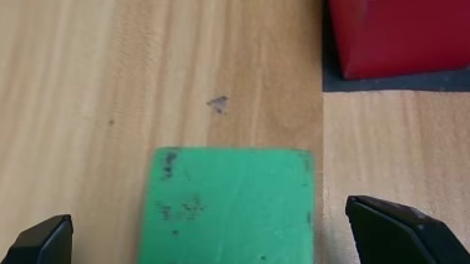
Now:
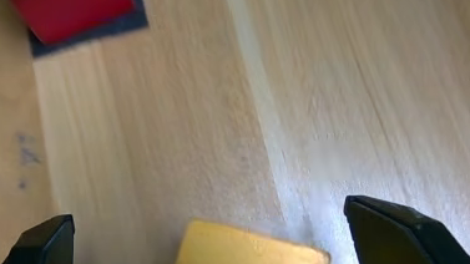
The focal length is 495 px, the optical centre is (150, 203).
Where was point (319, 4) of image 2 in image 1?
out of view
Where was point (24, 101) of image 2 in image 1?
[304, 134]
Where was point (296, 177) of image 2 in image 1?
out of view
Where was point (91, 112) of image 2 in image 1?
[390, 170]
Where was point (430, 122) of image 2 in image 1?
out of view
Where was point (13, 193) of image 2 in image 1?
hidden
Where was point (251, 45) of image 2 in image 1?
out of view
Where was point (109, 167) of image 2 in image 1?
hidden
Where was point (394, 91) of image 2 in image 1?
out of view
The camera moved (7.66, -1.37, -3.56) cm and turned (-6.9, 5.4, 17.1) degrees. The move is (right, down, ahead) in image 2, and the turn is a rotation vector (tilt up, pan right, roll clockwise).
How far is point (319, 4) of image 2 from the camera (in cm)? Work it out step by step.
In image 1: out of view, so can't triangulate
Estimated depth ≈ 18.8 cm
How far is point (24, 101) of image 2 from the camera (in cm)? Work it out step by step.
In image 1: (304, 134)
Lens distortion: small
With the camera's turn undone = (304, 134) rotated by (6.9, -5.4, -17.1) degrees = (223, 39)
Shift in x = 223 - 24 = 199 px
Pixels from centre = 223 - 150 = 73 px
Depth = (focal length × move right - pixels from centre × move ahead) / shift = (495 × 7.66 - 73 × (-3.56)) / 199 = (3791.7 - (-259.88)) / 199 = 4051.58 / 199 = 20.4 cm
